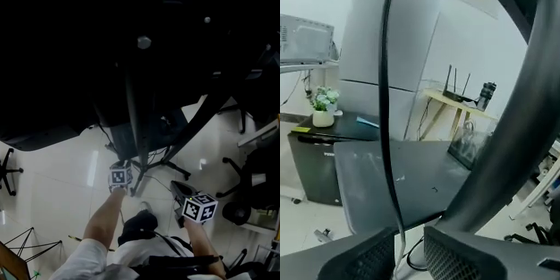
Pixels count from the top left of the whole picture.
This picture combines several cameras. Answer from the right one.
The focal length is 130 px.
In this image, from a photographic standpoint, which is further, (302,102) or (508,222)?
(302,102)

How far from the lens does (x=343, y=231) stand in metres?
0.602

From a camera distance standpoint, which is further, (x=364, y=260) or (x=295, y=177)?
(x=295, y=177)

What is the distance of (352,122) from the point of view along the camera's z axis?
72.1cm

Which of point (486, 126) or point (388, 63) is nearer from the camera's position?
point (388, 63)

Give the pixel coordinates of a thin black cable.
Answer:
[386, 111]

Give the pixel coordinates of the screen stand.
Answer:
(547,84)

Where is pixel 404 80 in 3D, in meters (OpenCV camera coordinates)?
(-0.098, -0.406, 0.885)

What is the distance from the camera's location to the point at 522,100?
93 millimetres

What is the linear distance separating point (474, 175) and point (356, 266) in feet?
0.425

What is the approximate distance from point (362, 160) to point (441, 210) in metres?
0.169

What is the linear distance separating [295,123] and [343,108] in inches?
46.67

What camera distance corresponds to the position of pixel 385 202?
17.6 centimetres

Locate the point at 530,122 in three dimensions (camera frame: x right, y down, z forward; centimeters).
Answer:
(8.4, -1.6, 9.0)

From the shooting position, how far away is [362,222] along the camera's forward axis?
138 millimetres

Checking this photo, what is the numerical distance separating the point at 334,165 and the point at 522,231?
1.633 metres

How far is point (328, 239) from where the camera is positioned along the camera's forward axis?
46.1 centimetres

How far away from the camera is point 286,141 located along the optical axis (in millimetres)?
1073

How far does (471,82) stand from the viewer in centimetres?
132.7
